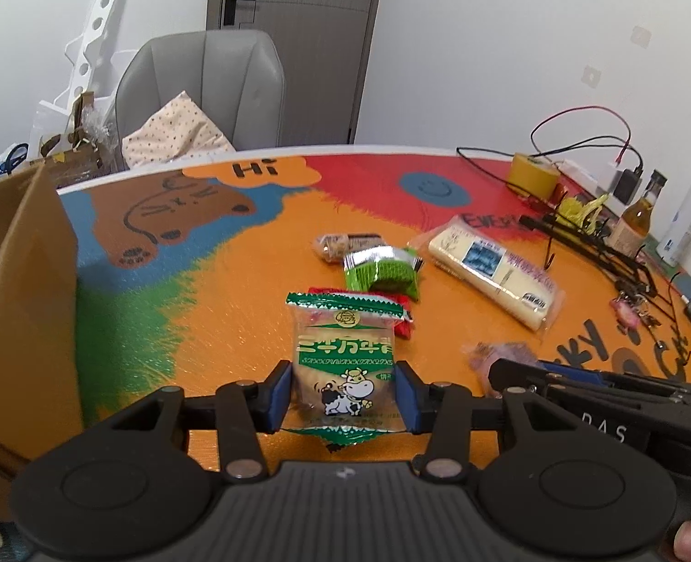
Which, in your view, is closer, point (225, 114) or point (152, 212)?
point (152, 212)

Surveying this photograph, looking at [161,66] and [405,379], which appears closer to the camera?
[405,379]

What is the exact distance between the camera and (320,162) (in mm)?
422

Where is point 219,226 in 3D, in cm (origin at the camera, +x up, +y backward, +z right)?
(5.0, -29.4, -11.4)

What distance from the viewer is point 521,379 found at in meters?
0.150

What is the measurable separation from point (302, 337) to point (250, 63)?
0.899 metres

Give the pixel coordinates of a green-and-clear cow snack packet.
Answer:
(346,364)

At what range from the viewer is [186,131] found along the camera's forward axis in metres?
0.772

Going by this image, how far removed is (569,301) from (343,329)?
25.9 centimetres

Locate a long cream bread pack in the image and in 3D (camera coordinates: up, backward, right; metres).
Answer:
(497, 270), at (0.009, -0.261, 0.124)

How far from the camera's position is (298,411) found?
0.139 metres

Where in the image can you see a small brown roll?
(343, 245)

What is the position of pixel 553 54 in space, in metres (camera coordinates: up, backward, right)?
(0.640, -0.666, 0.585)

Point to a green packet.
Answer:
(381, 272)

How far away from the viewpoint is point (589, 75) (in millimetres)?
588

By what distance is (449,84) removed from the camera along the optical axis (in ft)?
3.653

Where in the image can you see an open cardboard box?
(25, 302)

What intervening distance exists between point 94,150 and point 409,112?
1455mm

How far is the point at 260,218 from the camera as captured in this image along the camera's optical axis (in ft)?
1.022

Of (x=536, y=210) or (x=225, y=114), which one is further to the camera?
(x=225, y=114)

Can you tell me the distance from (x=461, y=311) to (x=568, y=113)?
822 millimetres

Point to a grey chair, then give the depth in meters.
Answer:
[202,89], 0.792 meters

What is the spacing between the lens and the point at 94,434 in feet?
0.190
